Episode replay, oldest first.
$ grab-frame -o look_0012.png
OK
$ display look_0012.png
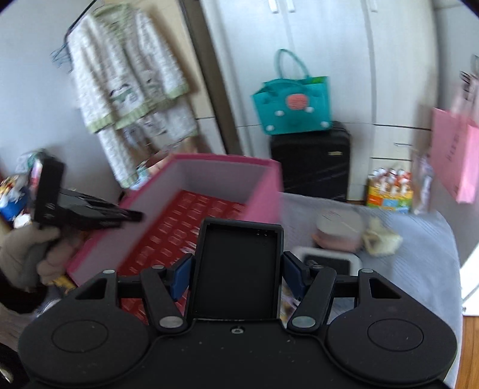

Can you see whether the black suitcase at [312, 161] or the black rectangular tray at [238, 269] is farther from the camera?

the black suitcase

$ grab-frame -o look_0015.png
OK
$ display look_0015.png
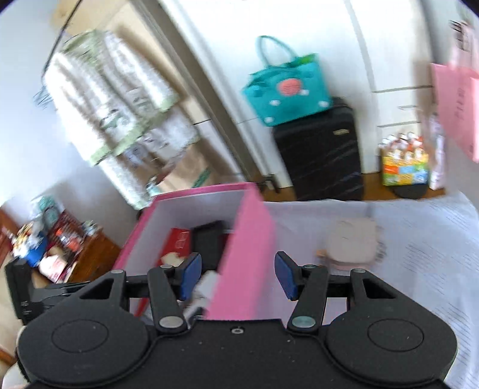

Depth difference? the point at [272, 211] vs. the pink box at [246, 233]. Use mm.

115mm

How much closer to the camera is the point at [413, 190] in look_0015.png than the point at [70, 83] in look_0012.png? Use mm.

162mm

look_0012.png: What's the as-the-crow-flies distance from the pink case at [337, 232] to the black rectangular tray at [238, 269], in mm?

213mm

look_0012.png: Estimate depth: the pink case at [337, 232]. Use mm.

282mm

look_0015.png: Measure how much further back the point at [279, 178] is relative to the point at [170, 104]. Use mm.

276mm

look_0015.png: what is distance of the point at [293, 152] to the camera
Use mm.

899mm

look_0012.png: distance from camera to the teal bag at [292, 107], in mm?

806mm

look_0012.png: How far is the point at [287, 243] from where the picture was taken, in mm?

334mm

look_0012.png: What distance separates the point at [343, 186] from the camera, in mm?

949mm

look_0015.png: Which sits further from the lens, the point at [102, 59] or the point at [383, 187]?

the point at [383, 187]

